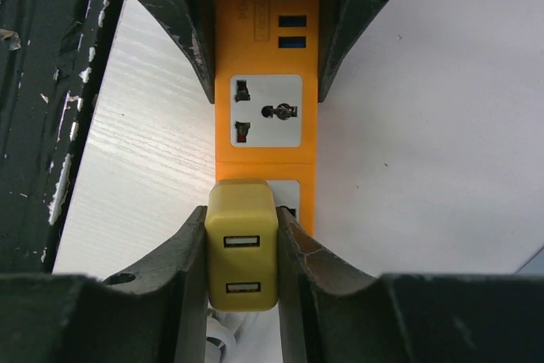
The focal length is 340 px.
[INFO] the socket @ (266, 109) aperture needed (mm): 33
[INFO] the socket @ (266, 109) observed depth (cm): 16.0
